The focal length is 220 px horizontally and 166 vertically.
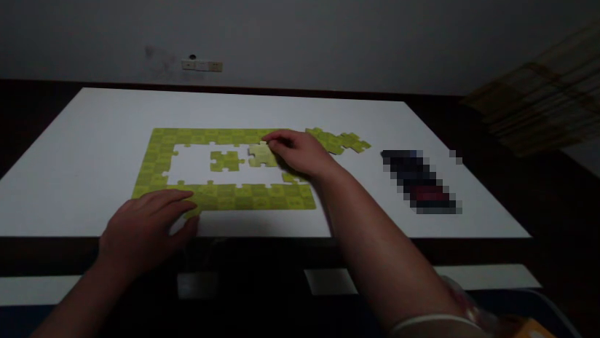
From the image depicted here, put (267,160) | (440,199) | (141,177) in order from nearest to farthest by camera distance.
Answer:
(141,177), (267,160), (440,199)

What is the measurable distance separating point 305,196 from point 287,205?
4.1 centimetres

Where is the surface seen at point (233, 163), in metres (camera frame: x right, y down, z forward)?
(-0.127, -0.011, 0.429)

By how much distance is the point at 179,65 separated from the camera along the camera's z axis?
1078mm

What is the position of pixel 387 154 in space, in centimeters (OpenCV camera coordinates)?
(17.4, -4.6, 54.9)

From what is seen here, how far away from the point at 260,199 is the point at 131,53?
133.5 cm

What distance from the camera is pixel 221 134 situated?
18.06 inches

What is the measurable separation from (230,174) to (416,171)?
0.359m

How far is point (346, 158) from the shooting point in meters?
0.530

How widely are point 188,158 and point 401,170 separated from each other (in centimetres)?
42.4

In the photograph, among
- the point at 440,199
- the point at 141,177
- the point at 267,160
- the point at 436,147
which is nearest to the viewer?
the point at 141,177

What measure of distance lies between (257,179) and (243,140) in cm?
12.0

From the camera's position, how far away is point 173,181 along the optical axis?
0.372 metres

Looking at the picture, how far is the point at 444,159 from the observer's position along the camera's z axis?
1.838 ft

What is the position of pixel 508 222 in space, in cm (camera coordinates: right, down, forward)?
(34.2, 10.9, 54.1)

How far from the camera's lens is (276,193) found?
1.384ft

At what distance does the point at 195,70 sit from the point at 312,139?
1.183 meters

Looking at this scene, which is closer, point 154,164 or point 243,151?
point 154,164

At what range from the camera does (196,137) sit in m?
0.435

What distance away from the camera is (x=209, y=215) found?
1.201 feet

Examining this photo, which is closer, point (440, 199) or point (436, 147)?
point (440, 199)

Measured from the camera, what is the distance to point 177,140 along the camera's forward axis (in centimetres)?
41.7

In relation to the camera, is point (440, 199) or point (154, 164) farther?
point (440, 199)
